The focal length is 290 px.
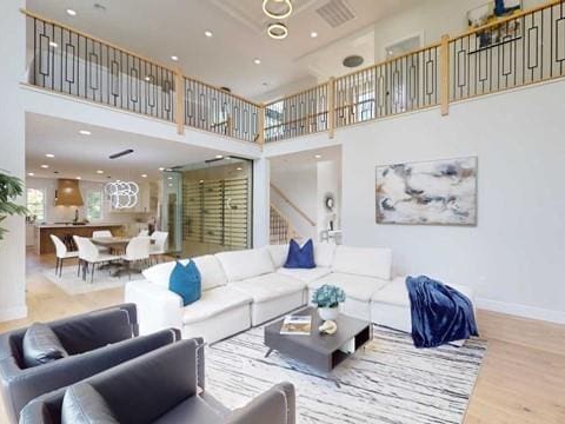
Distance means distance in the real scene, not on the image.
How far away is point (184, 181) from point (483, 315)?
7.76 metres

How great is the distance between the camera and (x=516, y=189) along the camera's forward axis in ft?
11.9

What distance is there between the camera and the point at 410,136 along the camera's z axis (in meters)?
4.56

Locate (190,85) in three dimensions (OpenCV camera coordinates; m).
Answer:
(-2.45, -3.41, 7.92)

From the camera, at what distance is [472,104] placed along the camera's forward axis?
3.98 m

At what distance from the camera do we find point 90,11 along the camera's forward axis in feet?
19.1

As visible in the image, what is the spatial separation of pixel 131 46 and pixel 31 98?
13.4ft

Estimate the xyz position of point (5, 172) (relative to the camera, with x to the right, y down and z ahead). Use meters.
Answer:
(-3.36, -0.48, 3.71)

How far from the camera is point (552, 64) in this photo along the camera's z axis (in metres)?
4.09

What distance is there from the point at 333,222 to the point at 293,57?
502 cm

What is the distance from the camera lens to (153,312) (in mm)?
2806

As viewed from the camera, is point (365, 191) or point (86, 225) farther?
point (86, 225)

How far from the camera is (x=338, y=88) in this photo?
5904mm

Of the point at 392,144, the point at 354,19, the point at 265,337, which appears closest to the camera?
the point at 265,337

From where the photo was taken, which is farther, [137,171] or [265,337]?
[137,171]

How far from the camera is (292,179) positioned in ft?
33.9

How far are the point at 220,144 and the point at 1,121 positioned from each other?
3.19 metres

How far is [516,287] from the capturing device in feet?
11.9

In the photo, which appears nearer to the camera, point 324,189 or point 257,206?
point 257,206

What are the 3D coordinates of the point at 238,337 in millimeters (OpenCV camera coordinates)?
(-460, 1346, 3120)

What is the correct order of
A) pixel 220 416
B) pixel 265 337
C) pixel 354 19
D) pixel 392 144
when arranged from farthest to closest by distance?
pixel 354 19 > pixel 392 144 > pixel 265 337 > pixel 220 416

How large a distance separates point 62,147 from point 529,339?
26.1ft

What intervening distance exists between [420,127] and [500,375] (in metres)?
3.48
